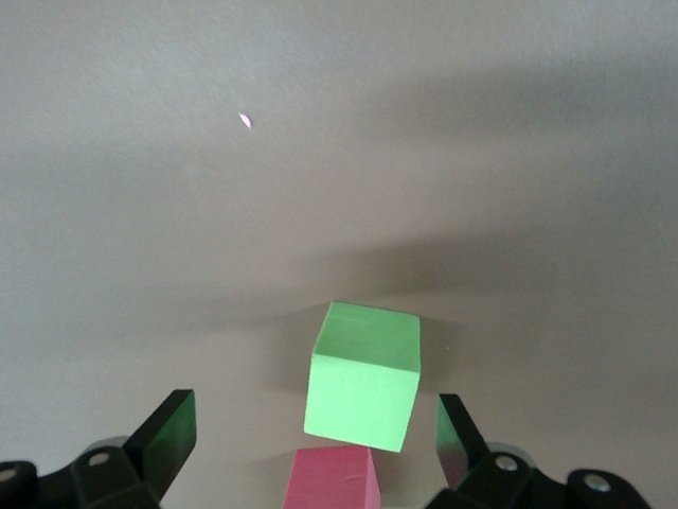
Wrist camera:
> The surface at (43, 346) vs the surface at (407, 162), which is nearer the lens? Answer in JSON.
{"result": "surface at (407, 162)"}
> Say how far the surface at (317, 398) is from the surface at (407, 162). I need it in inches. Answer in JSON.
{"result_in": 5.7}
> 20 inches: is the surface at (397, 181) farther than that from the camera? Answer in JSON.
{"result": false}
